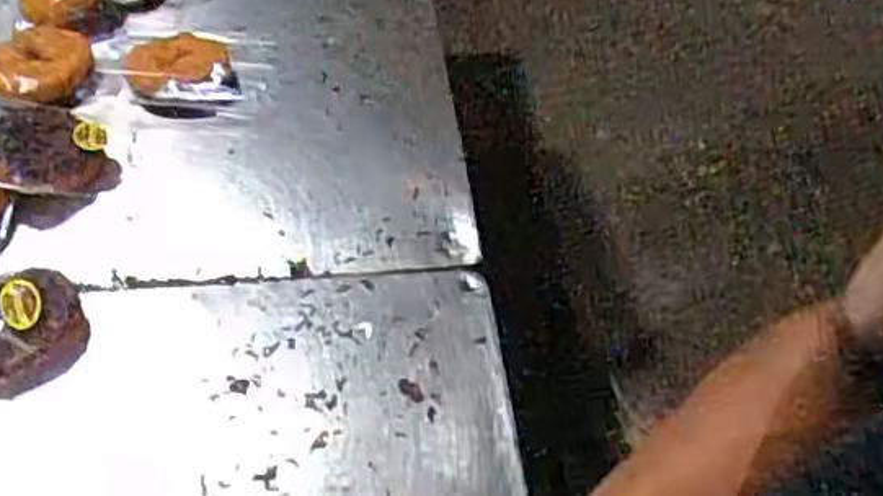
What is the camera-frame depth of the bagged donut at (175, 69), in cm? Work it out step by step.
Opposite edges: (123, 76), (237, 76)
Physical span parallel to the image plane ≈ 11.3 cm
Apparent span = 237 − 123 = 114 px
Focal length ≈ 930 px
Distance from the camera = focal length × physical span ÷ apparent span = 930 × 11.3 ÷ 114 = 92.2 cm
